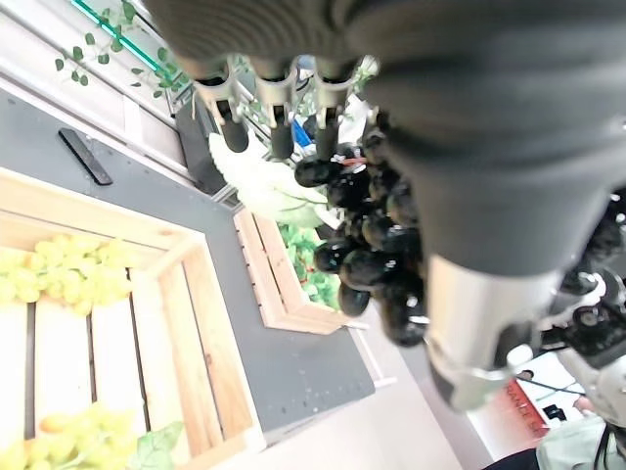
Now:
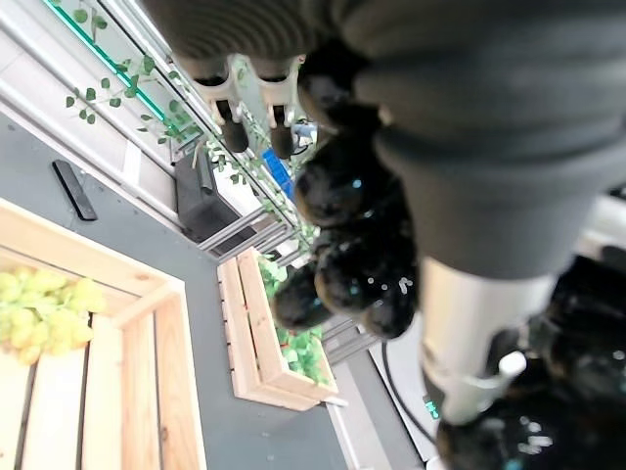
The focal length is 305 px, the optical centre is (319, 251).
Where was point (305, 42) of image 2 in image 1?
on the gripper
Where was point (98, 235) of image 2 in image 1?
[117, 198]
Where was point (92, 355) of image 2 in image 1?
[136, 303]
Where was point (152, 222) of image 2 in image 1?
[163, 180]
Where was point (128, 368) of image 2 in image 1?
[169, 311]
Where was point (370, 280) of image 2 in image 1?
moved
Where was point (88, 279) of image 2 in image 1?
[118, 239]
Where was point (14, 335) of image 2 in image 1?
[66, 293]
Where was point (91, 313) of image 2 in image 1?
[127, 268]
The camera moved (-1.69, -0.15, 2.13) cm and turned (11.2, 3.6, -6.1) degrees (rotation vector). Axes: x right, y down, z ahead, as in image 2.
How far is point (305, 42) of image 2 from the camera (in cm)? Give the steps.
Match in image 1: it moves with the camera, so can't triangulate
Depth by eye ≈ 7.2 cm
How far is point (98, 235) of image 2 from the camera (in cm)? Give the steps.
Match in image 1: (117, 198)
Lens distortion: small
Corrected for the turn = (117, 198) rotated by (-11.2, -3.6, 6.1) degrees = (97, 234)
Parallax in x = 97 - 98 = -1 px, too small to triangulate
Depth by eye ≈ 53.1 cm
